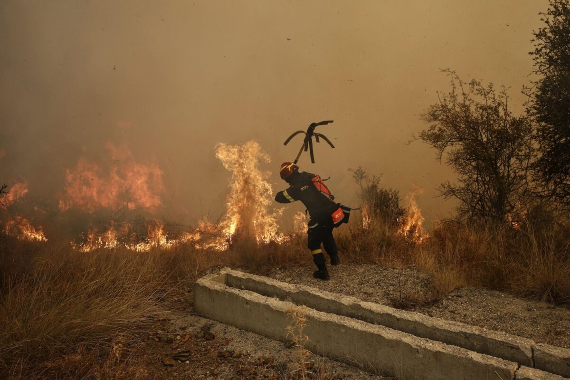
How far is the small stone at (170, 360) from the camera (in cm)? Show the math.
Endpoints: (161, 361), (179, 361)
True size ~ 17.6 cm
Apparent size = 179 - 161 = 18 px
Focal length ~ 430 px
Distance from the camera = focal length * true size / apparent size = 430 * 17.6 / 18 = 420.4 cm
